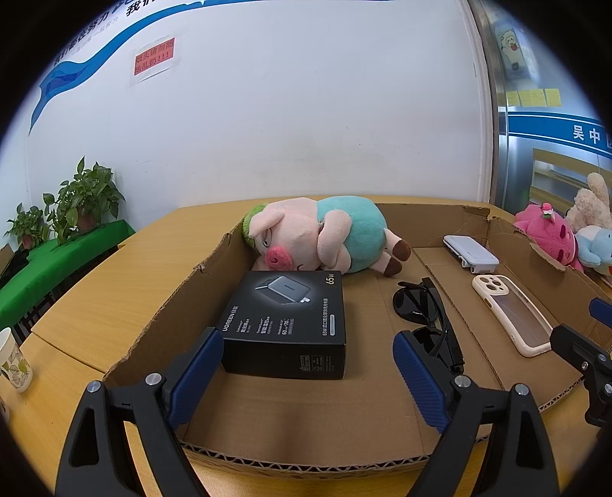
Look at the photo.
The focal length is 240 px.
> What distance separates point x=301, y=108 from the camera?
It's about 27.2 inches away.
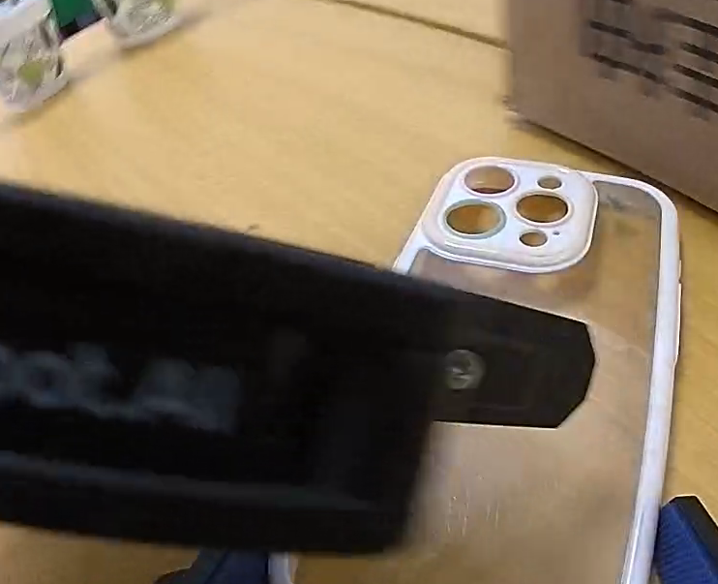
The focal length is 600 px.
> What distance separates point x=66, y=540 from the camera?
It's about 5.3 inches away.
